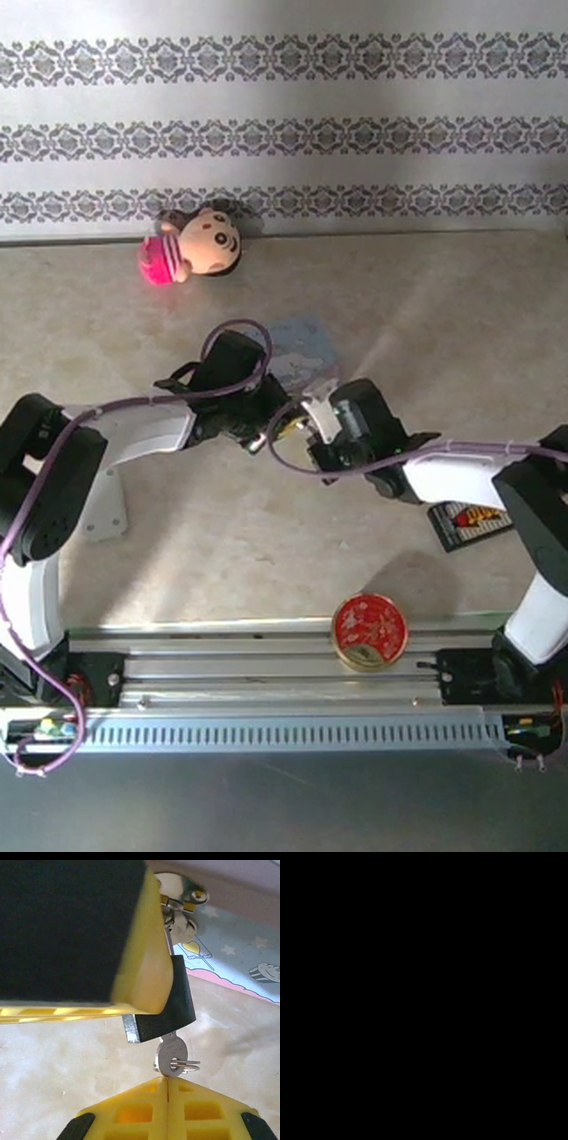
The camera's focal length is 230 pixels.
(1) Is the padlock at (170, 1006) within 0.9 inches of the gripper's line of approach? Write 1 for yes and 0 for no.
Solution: 0
